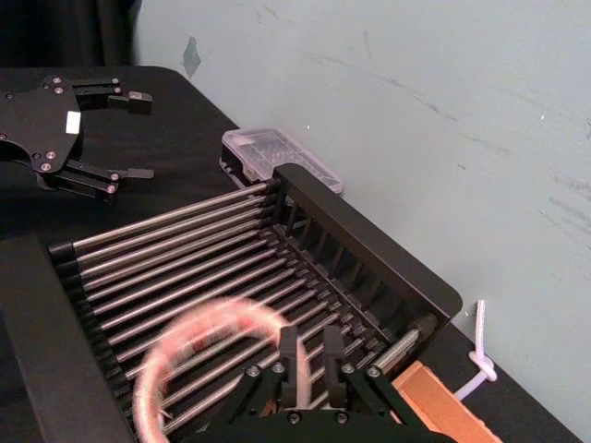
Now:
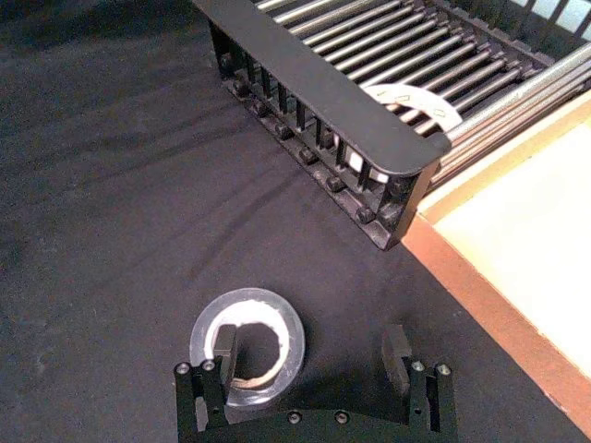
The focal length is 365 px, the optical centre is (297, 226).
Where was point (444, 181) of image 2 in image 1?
out of view
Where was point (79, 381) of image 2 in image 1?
out of view
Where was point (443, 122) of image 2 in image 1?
hidden
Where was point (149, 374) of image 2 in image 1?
out of view
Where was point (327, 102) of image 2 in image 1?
out of view
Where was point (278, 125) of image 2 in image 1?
hidden
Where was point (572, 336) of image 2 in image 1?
out of view
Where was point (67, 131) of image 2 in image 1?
out of view
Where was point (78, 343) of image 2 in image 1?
out of view
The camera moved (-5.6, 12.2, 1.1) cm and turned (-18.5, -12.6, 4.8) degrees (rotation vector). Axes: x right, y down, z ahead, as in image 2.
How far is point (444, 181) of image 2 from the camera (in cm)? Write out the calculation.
Same point in image 1: out of view, so can't triangulate
Depth ≈ 21.6 cm
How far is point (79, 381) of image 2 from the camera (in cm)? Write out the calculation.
Same point in image 1: out of view, so can't triangulate
Depth ≈ 20.2 cm
